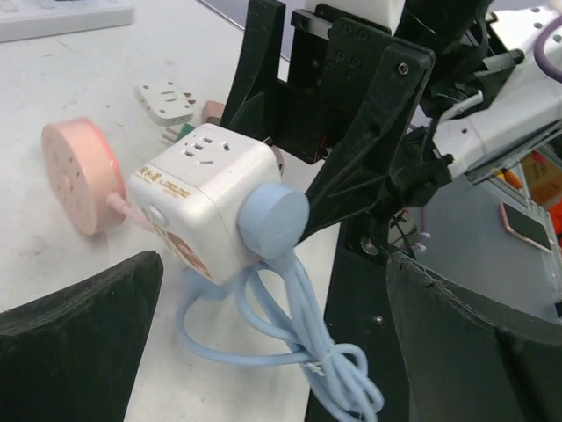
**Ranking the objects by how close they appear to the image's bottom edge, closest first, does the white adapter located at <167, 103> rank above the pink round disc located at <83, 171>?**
No.

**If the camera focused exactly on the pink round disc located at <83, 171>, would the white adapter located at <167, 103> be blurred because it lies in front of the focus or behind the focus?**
Behind the focus.

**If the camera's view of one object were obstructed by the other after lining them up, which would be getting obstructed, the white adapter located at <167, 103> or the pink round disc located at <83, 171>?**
The white adapter.

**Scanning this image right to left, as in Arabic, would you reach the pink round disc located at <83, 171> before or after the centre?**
After.

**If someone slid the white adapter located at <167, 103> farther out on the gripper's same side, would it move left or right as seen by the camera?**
Left.

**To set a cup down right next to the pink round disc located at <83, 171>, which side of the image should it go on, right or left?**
Left.

